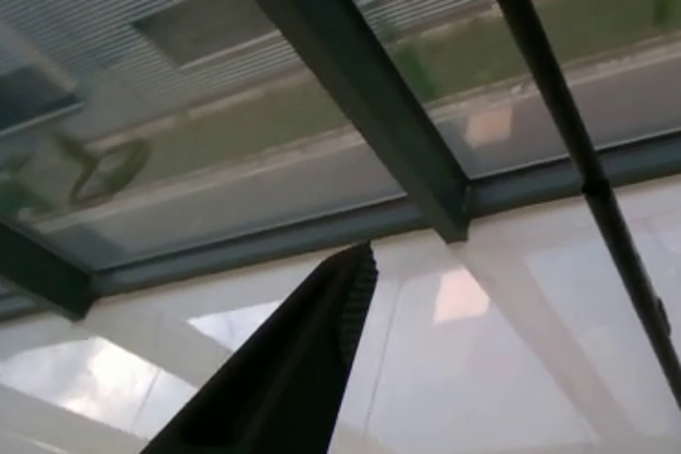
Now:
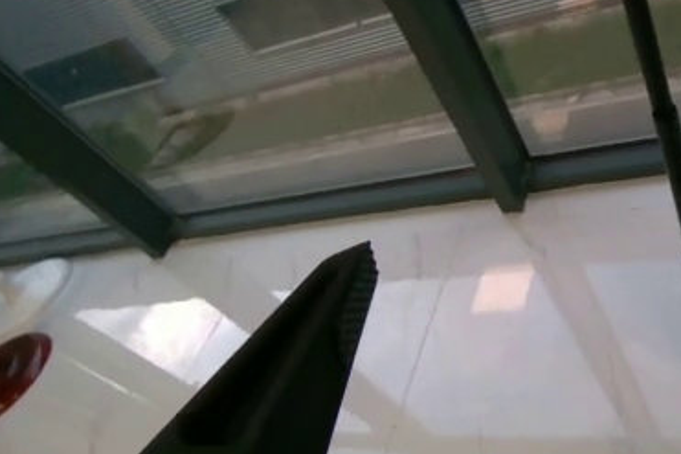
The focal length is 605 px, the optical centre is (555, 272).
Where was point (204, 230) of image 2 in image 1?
[127, 286]
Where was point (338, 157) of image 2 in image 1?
[262, 196]
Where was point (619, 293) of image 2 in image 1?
[577, 323]
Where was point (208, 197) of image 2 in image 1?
[128, 248]
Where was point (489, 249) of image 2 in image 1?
[435, 284]
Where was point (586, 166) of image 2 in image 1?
[529, 185]
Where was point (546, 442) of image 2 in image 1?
out of view
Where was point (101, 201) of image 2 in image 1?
out of view
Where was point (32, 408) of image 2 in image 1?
out of view
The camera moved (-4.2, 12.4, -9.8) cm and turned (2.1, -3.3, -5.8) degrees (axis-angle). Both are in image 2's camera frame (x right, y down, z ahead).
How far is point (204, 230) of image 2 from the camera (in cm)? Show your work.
In image 1: (127, 286)
Lens distortion: small
Corrected for the turn = (127, 286) rotated by (-2.1, 3.3, 5.8) degrees = (177, 267)
Shift in y = 267 - 230 = 37 px
Pixels from centre = 267 - 272 = -5 px
Depth = (focal length · move down - pixels from centre · move ahead) / shift = (605 · 12.4 - (-5) · (-9.8)) / 37 = (7502 - 49) / 37 = 7453 / 37 = 201.4 cm
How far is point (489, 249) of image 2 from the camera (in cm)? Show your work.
In image 1: (435, 284)
Lens distortion: small
Corrected for the turn = (435, 284) rotated by (-2.1, 3.3, 5.8) degrees = (469, 296)
Shift in y = 296 - 249 = 47 px
Pixels from centre = 296 - 272 = 24 px
Depth = (focal length · move down - pixels from centre · move ahead) / shift = (605 · 12.4 - 24 · (-9.8)) / 47 = (7502 - (-235.2)) / 47 = 7737.2 / 47 = 164.6 cm
